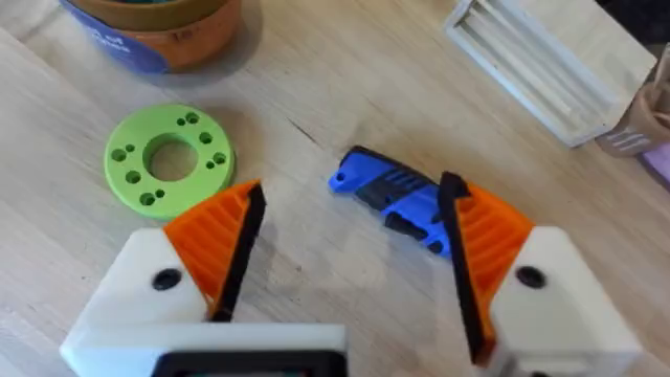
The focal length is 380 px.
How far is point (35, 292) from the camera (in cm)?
25.8
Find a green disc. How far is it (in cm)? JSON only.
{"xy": [161, 125], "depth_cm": 29.4}
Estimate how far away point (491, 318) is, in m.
0.11
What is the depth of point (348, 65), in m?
0.38
